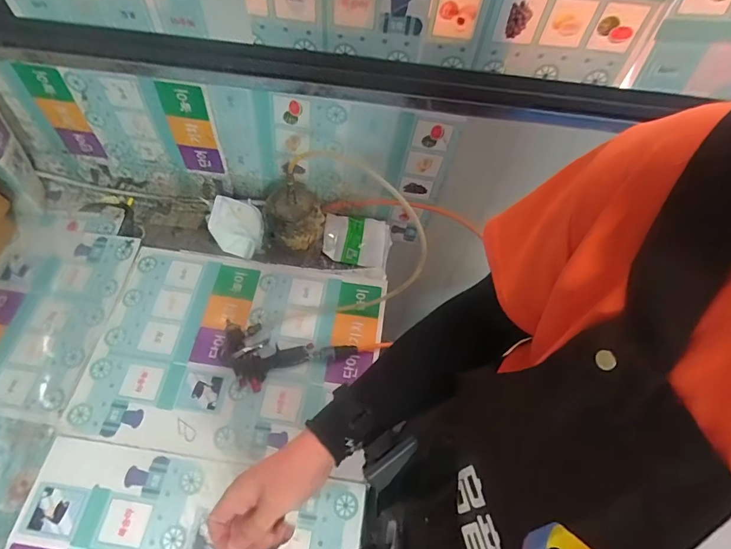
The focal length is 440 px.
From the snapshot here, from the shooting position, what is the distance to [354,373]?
0.837 metres

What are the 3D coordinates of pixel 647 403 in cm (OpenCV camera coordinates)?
(16.2, 7.4, 25.5)

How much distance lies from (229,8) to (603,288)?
2.150ft

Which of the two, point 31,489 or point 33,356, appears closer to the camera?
point 31,489

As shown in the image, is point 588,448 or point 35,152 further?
point 35,152

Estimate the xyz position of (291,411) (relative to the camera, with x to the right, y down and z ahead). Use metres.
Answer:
(-0.134, 0.249, 0.791)

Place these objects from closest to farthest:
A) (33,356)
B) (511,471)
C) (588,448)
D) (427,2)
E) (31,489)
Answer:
(588,448) < (511,471) < (427,2) < (31,489) < (33,356)

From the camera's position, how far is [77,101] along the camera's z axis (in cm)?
82.7

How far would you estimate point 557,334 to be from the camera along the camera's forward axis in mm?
321

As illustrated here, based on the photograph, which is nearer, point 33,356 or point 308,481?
point 308,481

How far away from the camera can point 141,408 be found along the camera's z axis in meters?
0.774

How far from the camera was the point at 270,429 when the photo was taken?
2.540ft

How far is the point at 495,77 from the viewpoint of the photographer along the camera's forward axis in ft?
2.413

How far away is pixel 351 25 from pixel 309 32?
0.065 meters

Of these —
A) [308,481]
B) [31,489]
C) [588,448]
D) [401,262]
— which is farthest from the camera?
[401,262]

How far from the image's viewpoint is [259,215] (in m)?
0.961

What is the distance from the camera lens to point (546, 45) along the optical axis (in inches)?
27.10

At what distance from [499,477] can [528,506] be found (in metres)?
0.036

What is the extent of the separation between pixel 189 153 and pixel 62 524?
0.700 m

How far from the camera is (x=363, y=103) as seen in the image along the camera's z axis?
785 mm

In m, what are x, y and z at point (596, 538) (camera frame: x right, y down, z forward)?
(0.144, 0.164, 0.275)

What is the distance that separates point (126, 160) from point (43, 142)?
175 millimetres

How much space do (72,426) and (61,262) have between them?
363 millimetres
